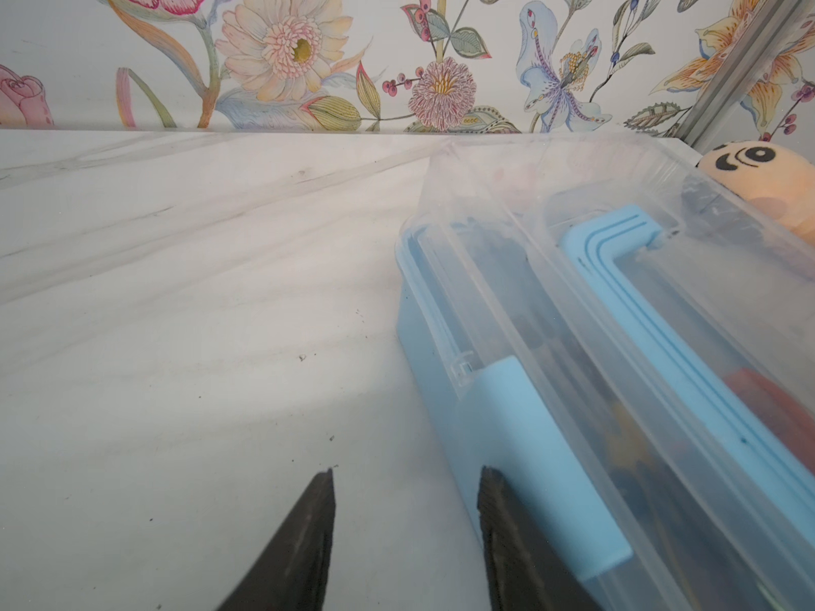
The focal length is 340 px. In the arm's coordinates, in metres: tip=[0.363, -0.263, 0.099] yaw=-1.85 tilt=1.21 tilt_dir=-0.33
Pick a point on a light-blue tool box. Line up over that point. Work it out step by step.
Light-blue tool box: at (650, 357)
Going straight down, the gripper lands at: (377, 553)
Offset right in the picture ≈ 0.064 m
Offset up in the picture ≈ 0.027 m
Picture right, in the arm's axes = (cos(yaw), sin(yaw)) = (cos(-1.85), sin(-1.85)) = (-0.276, -0.961)
Picture up, in the arm's axes = (-sin(yaw), cos(yaw)) = (0.961, -0.276)
Move = offset right * picture right + offset up * picture up = 0.064 * (-0.276, -0.961) + 0.027 * (0.961, -0.276) = (0.008, -0.069) m
Goal = tip + move = (0.363, -0.263) + (0.008, -0.069) = (0.371, -0.332) m
Length of the move = sqrt(0.008^2 + (-0.069)^2) = 0.069 m
Already lined up (within 0.02 m)? 0.069 >= 0.02, so no
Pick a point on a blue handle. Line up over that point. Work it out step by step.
Blue handle: at (605, 238)
Going straight down, the gripper lands at: (377, 553)
Offset right in the picture ≈ 0.070 m
Offset up in the picture ≈ 0.075 m
Picture right, in the arm's axes = (cos(yaw), sin(yaw)) = (cos(-1.85), sin(-1.85)) = (-0.276, -0.961)
Picture up, in the arm's axes = (-sin(yaw), cos(yaw)) = (0.961, -0.276)
Move = offset right * picture right + offset up * picture up = 0.070 * (-0.276, -0.961) + 0.075 * (0.961, -0.276) = (0.053, -0.088) m
Goal = tip + move = (0.363, -0.263) + (0.053, -0.088) = (0.416, -0.351) m
Length of the move = sqrt(0.053^2 + (-0.088)^2) = 0.103 m
Already lined up (within 0.02 m)? 0.103 >= 0.02, so no
